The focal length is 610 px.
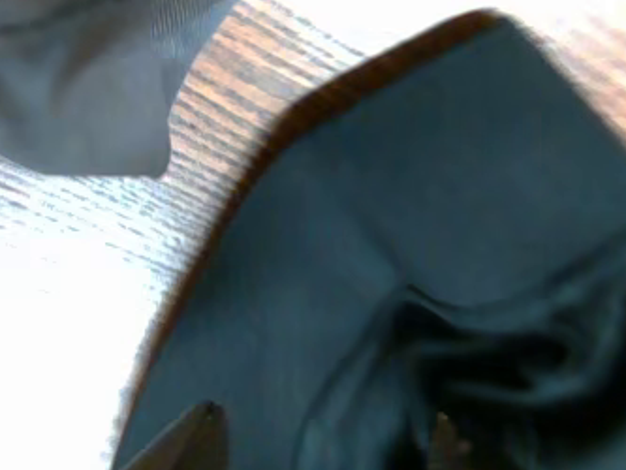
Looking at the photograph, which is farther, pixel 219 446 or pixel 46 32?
pixel 46 32

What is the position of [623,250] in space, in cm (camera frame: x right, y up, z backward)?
(9.3, -0.5, -17.9)

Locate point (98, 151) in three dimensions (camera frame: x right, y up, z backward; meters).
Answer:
(-0.050, 0.020, -0.144)

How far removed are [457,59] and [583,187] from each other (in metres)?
0.054

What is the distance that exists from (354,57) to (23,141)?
7.8cm

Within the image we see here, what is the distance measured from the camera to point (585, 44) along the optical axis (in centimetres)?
14.6

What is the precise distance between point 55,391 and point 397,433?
0.350 ft

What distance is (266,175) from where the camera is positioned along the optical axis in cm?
15.3

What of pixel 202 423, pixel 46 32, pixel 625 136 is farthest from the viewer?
pixel 625 136

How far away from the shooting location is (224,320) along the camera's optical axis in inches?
6.79

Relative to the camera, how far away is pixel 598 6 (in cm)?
14.2

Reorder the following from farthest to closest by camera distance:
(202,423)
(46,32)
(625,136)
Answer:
(625,136) > (46,32) > (202,423)

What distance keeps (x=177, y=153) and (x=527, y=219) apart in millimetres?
96

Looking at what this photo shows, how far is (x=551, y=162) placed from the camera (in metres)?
0.161

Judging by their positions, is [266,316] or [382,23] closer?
[382,23]

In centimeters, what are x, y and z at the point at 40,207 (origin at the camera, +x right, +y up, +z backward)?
(-6.6, 0.7, -15.0)

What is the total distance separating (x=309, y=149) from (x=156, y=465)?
0.307 ft

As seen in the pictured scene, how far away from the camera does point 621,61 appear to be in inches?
5.90

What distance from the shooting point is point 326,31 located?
137 millimetres

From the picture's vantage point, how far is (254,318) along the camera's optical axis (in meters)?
0.174

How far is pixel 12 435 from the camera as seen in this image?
18.3 centimetres

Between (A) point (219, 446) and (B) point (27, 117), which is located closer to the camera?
(A) point (219, 446)

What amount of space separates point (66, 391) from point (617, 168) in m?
0.168
